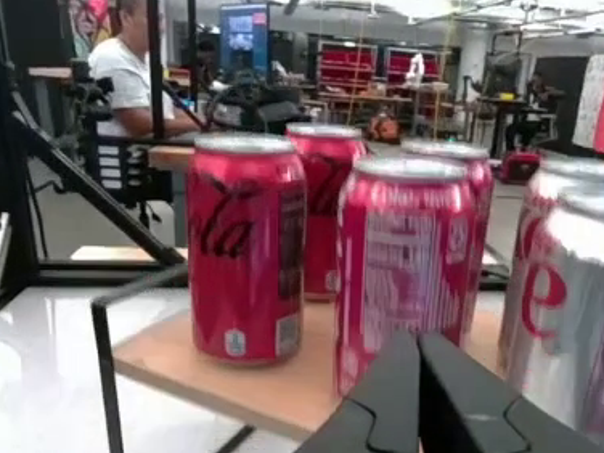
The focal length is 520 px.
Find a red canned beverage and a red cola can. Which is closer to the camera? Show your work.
Red canned beverage: at (244, 182), depth ≈ 25.6 cm
Red cola can: at (330, 145), depth ≈ 35.0 cm
Compare the depths: 25.6 < 35.0
Answer: red canned beverage
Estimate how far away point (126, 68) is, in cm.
213.2
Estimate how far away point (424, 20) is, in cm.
453.0
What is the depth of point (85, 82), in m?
2.105
